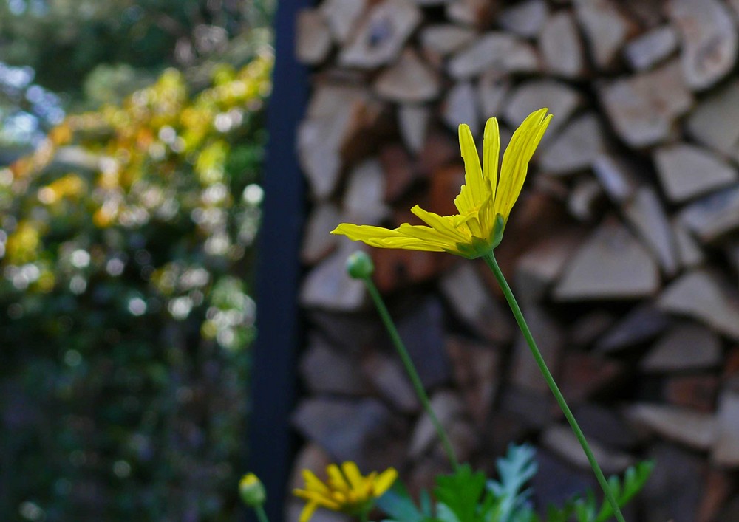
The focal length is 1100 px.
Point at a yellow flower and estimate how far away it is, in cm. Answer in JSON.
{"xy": [471, 198], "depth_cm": 26.7}
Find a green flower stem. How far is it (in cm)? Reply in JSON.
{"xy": [410, 370], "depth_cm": 34.1}
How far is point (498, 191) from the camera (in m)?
0.260
